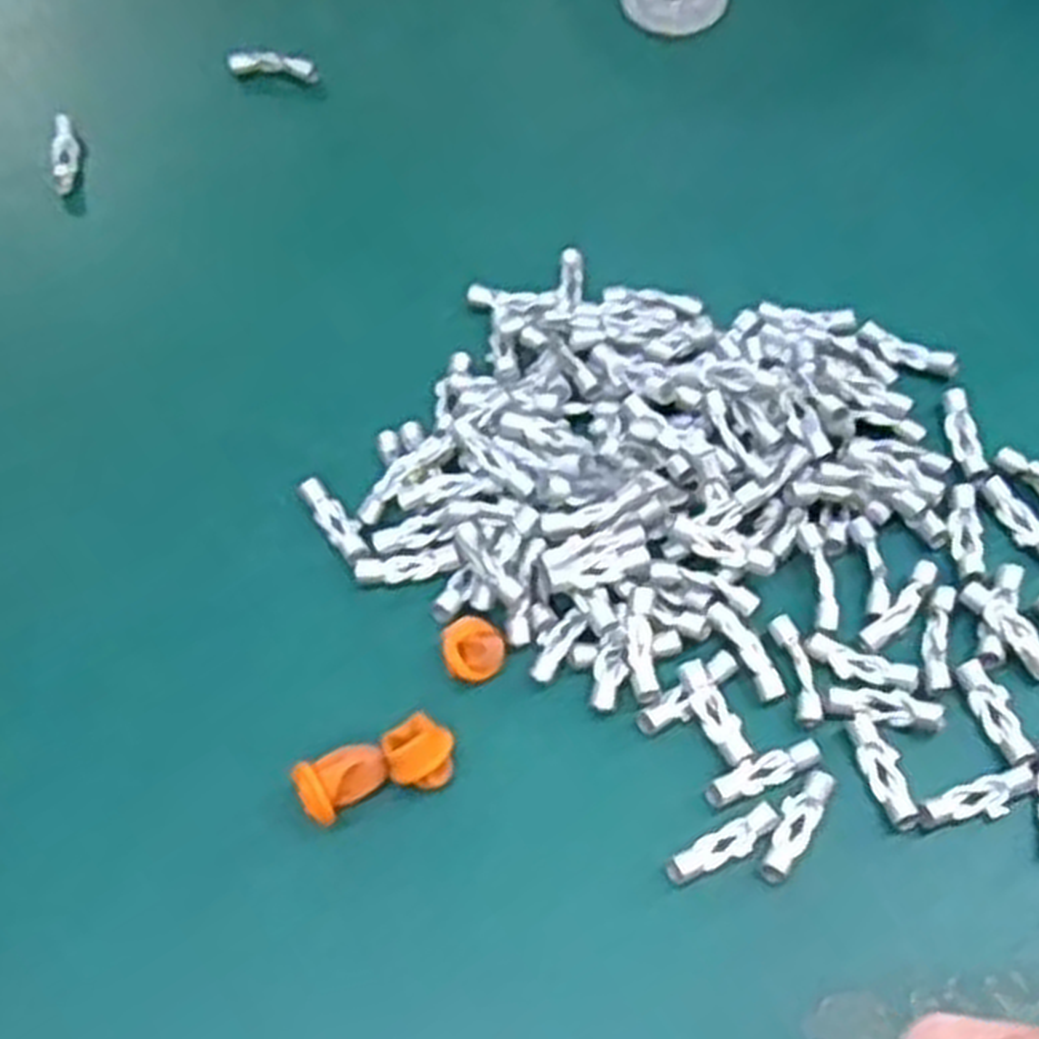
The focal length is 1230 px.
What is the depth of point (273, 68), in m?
0.50
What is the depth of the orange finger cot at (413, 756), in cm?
36.9
